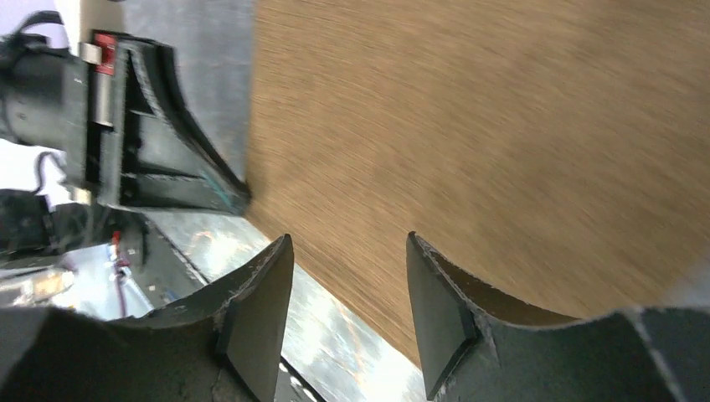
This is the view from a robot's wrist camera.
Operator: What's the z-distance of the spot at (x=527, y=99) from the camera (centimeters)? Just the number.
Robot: 14.5
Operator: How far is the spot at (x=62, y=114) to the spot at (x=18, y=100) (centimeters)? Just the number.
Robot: 2.1
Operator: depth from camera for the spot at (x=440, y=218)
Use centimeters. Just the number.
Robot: 17.6
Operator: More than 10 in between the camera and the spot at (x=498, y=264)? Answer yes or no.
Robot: no
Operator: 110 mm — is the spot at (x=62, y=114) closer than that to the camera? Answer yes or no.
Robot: no
